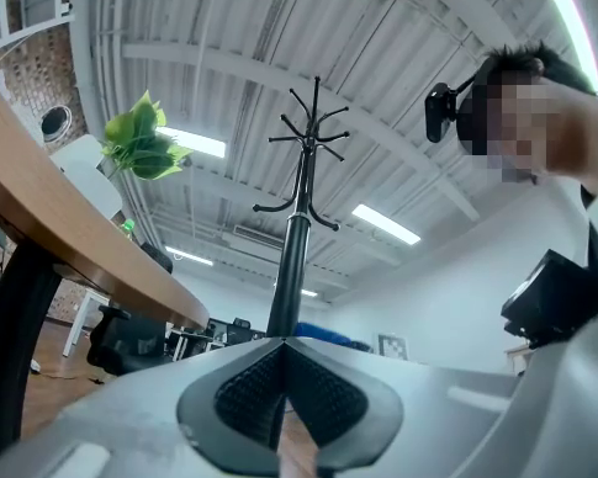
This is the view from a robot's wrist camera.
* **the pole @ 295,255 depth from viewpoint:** 35 centimetres
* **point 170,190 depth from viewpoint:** 304 centimetres
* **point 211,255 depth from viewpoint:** 486 centimetres
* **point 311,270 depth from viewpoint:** 469 centimetres
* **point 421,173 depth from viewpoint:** 206 centimetres
